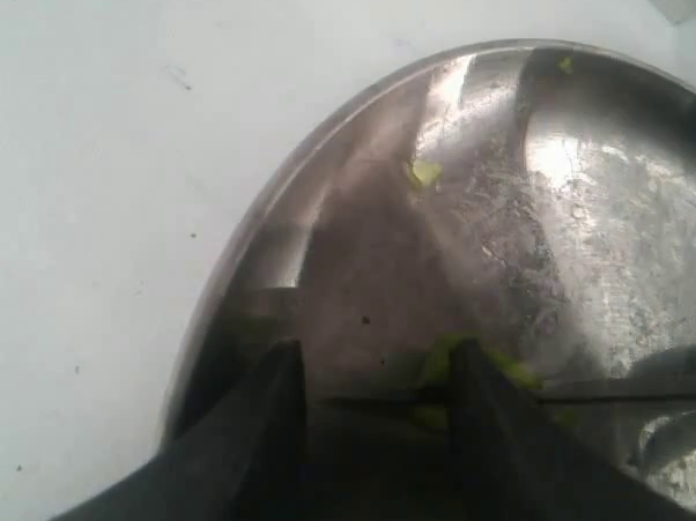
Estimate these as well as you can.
Shift needed to aim at the plate seen at (x=600, y=191), excluding any forward motion, in mm?
63 millimetres to the right and 27 millimetres up
tcp to the plate seen at (x=600, y=191) along the approach axis, how far
In mm, please.
52 millimetres
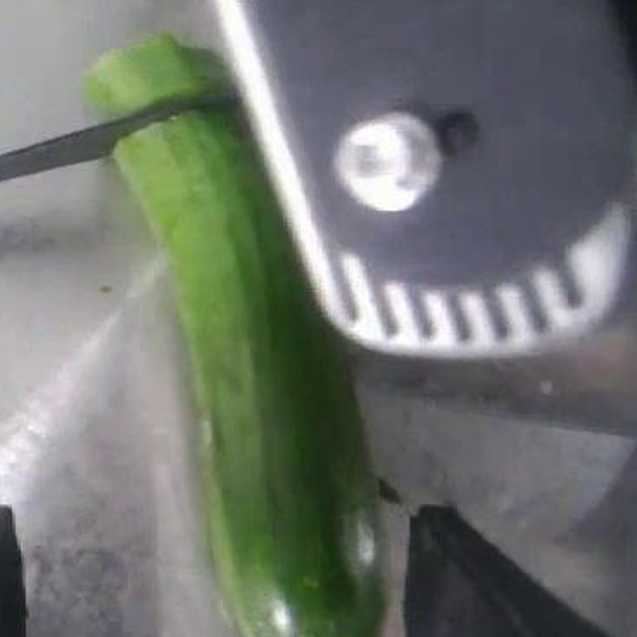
Shift needed to aim at the vegetable seen at (x=261, y=415), excluding any forward motion, in mm?
6 millimetres to the right and 19 millimetres up
tcp to the vegetable seen at (x=261, y=415) along the approach axis, how far
In mm, please.
9 millimetres
